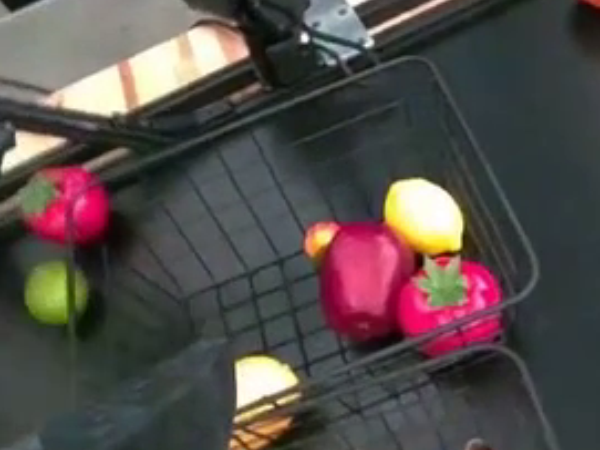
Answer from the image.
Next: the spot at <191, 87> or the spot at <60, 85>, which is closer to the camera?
spot at <191, 87>

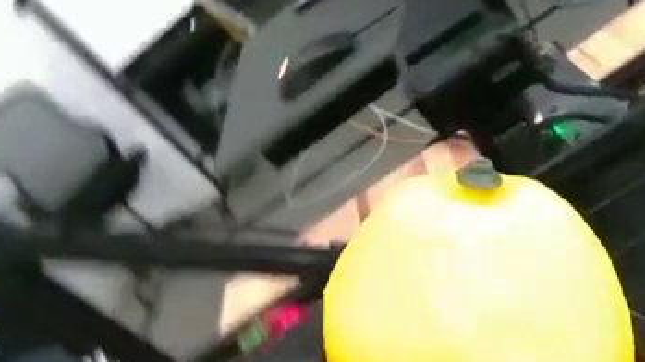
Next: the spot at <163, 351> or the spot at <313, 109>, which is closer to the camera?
spot at <163, 351>

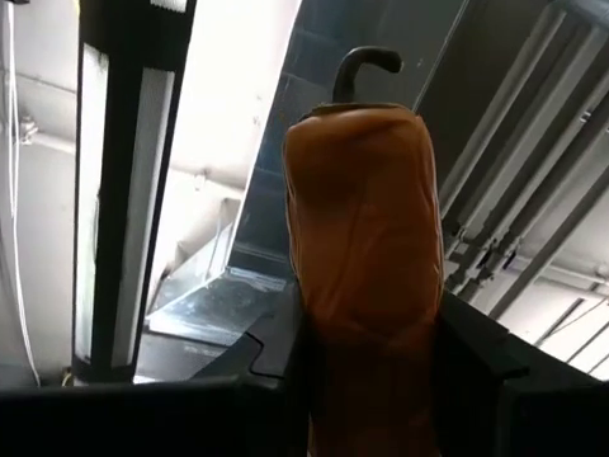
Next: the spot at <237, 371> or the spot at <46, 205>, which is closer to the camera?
spot at <237, 371>

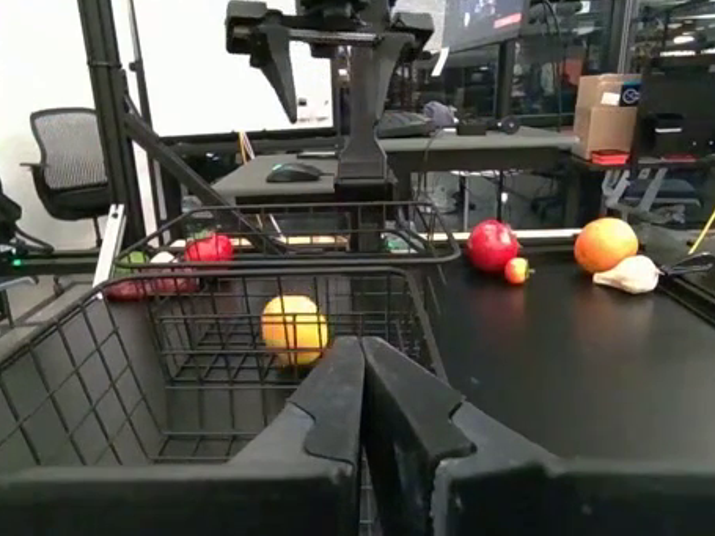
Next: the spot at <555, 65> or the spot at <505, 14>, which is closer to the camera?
spot at <505, 14>

